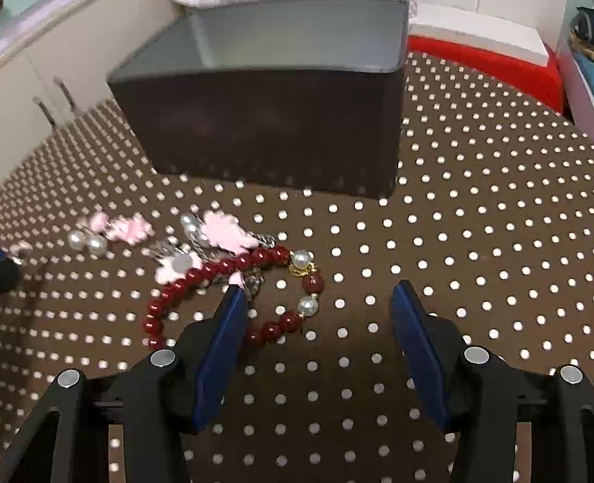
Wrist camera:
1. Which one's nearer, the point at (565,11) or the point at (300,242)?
The point at (300,242)
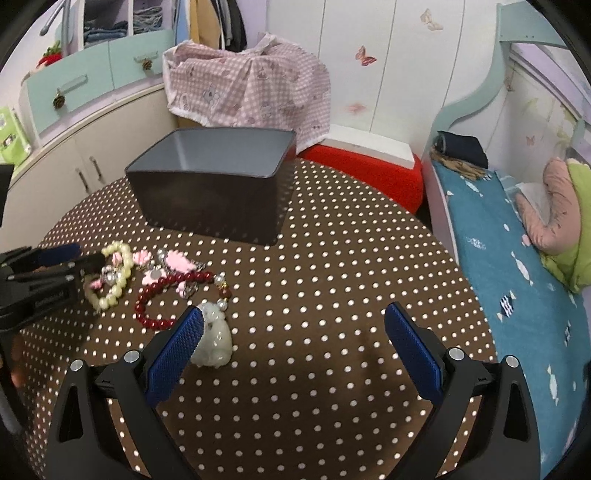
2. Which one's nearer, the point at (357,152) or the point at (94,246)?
The point at (94,246)
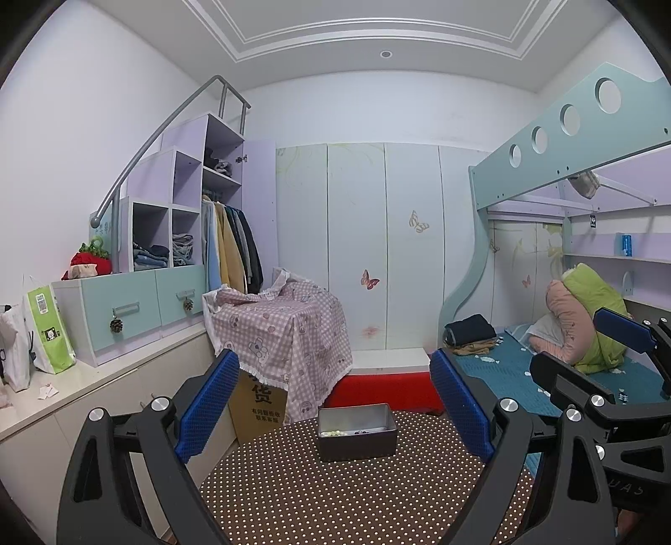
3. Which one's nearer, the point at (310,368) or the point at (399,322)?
The point at (310,368)
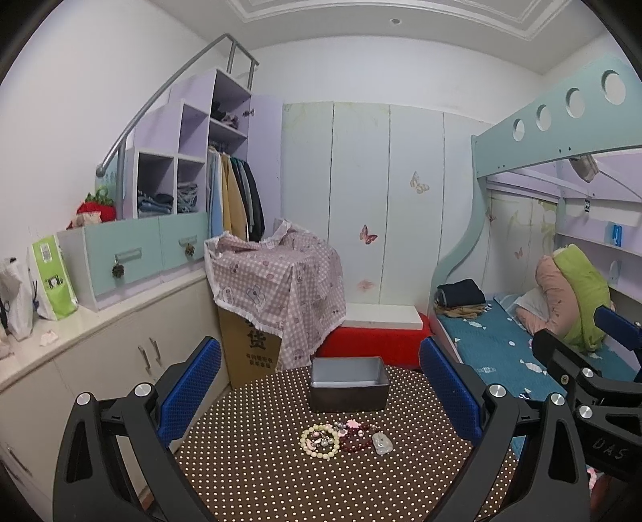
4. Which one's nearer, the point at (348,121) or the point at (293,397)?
The point at (293,397)
